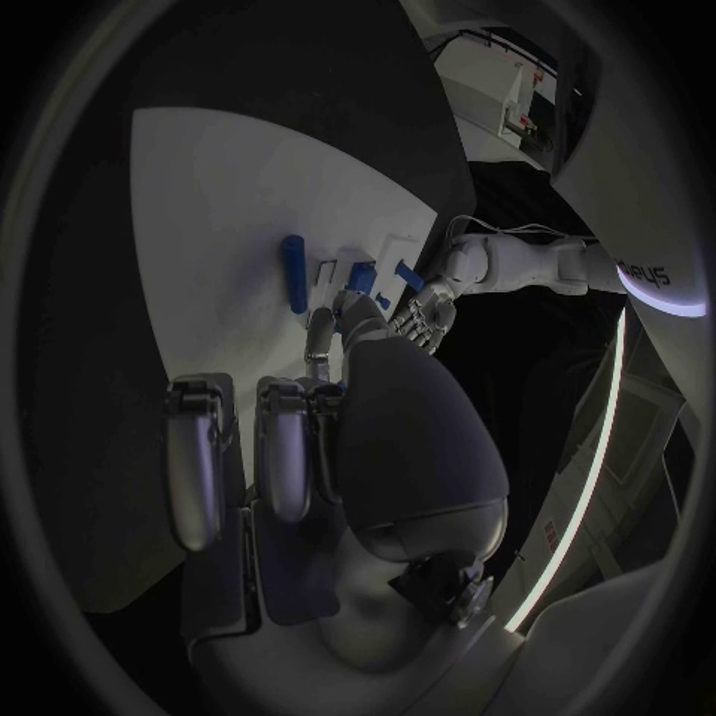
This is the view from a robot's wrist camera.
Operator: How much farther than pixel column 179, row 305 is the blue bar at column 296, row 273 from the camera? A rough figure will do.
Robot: 4 cm.
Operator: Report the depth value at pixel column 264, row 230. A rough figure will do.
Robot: 11 cm.
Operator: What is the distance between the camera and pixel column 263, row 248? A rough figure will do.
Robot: 11 cm.
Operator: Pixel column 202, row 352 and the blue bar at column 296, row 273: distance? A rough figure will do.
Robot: 8 cm.
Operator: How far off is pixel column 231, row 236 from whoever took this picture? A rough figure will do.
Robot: 9 cm.
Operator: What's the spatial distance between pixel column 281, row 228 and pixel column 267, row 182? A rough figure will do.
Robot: 3 cm.
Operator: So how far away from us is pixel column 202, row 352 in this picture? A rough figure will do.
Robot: 12 cm.
